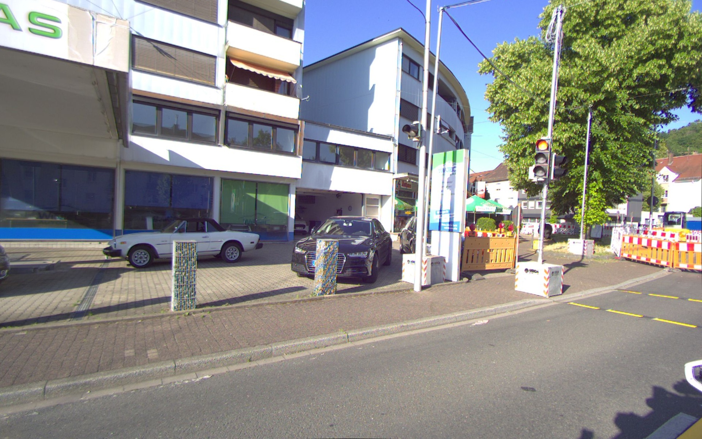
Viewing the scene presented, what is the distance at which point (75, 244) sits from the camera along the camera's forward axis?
13117 millimetres

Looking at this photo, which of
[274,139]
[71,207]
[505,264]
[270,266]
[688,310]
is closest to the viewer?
[688,310]

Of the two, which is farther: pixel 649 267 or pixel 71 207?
pixel 71 207

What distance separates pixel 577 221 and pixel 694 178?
78.0 meters

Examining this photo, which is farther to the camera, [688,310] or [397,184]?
[397,184]

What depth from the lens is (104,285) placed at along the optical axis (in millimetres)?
6778

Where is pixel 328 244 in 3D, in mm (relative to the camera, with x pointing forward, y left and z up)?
(6494, 446, -388)

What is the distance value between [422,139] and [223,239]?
663 centimetres

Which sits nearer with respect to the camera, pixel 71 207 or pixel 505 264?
pixel 505 264

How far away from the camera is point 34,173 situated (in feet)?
42.8

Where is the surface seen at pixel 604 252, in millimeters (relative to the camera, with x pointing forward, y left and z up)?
(15151, -10545, -1235)

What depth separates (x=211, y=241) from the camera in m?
10.2

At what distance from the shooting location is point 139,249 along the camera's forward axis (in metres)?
9.24

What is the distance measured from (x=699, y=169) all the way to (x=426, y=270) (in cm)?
8989

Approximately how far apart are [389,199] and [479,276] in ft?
41.3

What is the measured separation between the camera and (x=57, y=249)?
11.8 metres

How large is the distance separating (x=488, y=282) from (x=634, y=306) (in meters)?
2.69

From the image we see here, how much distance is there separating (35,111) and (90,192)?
14.2ft

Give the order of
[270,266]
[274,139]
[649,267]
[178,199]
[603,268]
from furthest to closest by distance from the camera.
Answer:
1. [274,139]
2. [178,199]
3. [649,267]
4. [603,268]
5. [270,266]

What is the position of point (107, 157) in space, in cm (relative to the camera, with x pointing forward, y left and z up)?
(1409, 963, 241)

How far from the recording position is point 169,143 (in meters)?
14.6

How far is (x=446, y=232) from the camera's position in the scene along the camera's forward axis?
8.77 meters

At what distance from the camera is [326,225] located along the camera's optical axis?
33.3 ft
